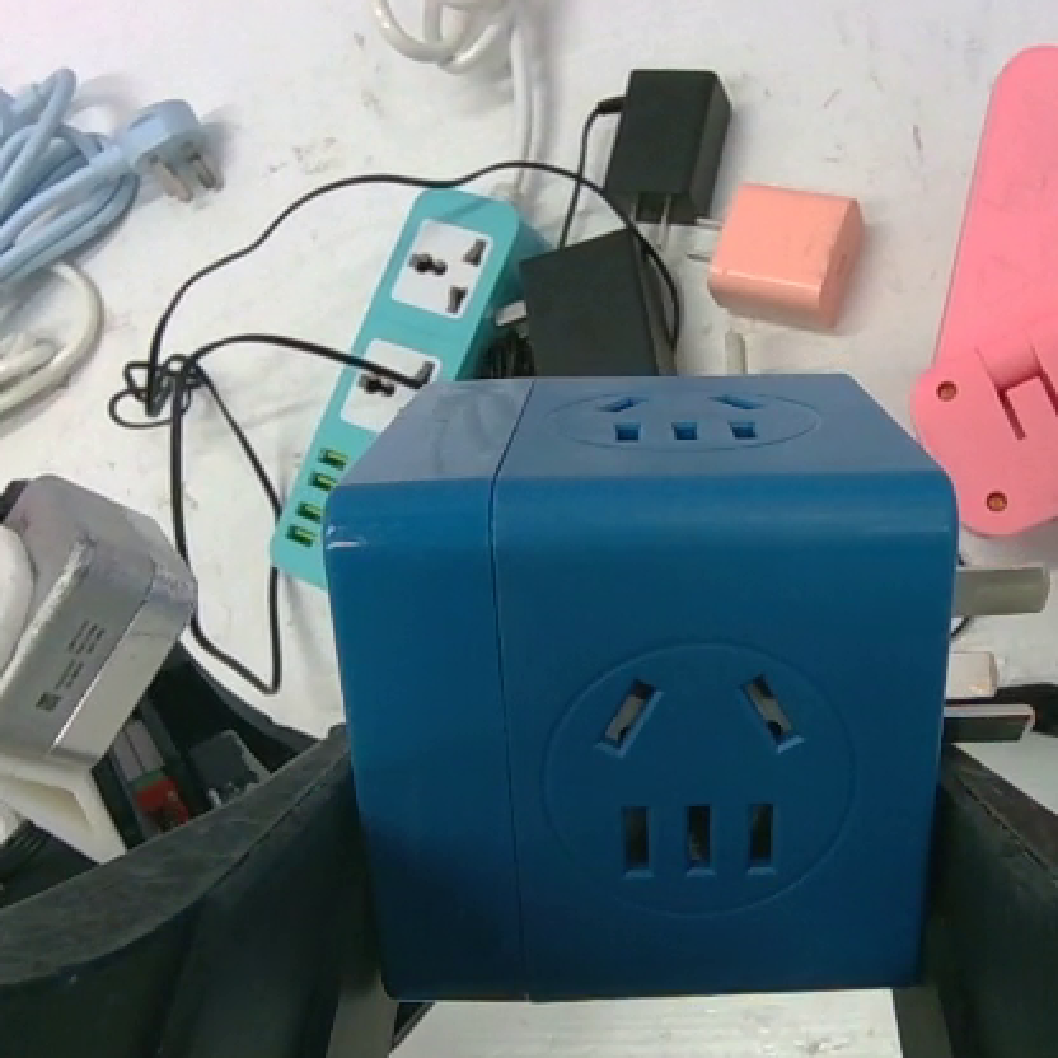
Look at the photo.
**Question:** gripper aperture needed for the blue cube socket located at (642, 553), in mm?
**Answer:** 57 millimeters, roughly.

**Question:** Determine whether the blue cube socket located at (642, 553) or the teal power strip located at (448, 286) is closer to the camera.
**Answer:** The blue cube socket is closer to the camera.

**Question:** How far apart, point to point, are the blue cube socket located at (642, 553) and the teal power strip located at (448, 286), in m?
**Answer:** Close to 0.339 meters.

